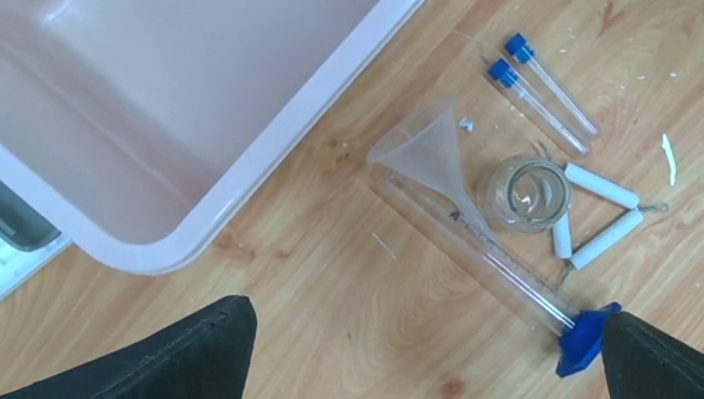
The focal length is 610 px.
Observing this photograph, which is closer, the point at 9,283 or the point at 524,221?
the point at 524,221

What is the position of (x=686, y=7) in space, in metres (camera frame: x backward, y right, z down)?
(-0.377, 0.218, -0.125)

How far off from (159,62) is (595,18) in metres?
0.277

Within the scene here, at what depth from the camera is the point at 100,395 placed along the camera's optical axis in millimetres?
88

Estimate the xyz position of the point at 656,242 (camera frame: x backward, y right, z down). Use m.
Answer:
(-0.378, 0.202, 0.028)

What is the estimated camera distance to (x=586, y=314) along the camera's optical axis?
35.4 cm

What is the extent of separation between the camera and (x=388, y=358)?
1.287 feet

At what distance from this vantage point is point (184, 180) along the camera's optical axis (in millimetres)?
382

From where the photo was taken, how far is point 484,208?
1.270 feet

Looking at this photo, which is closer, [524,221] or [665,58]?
[524,221]

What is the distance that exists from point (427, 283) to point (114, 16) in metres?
0.257

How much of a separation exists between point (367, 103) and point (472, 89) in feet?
0.223

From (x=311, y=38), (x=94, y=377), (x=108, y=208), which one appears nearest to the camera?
(x=94, y=377)

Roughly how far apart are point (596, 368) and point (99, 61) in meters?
0.375

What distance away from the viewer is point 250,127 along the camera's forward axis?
0.395 meters

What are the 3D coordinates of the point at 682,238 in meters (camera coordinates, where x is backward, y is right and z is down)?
(-0.377, 0.219, 0.025)

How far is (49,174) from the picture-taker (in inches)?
10.35

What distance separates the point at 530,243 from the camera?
1.259 feet

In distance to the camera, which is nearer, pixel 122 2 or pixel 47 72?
pixel 47 72

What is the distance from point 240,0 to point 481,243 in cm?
21.4

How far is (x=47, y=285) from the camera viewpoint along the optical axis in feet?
1.339

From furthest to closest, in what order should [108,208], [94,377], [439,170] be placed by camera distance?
1. [439,170]
2. [108,208]
3. [94,377]

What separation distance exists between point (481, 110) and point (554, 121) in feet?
0.156
